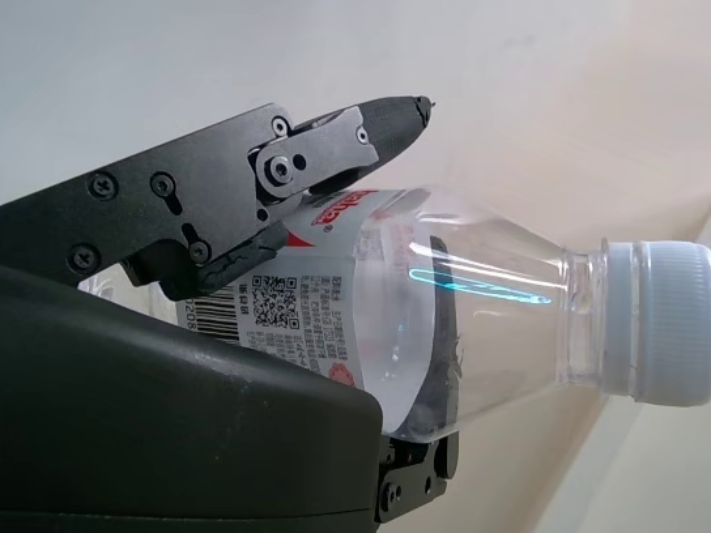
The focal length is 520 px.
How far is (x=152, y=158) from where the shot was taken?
0.261ft

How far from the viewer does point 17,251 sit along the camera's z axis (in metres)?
0.067

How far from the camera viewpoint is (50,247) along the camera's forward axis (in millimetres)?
70

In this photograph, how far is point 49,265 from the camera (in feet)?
0.229

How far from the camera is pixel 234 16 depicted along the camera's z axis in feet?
0.856

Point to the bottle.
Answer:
(442,331)

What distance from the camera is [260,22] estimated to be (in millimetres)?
275

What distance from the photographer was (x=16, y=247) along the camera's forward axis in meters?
0.067

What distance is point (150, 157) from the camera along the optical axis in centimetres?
7.9
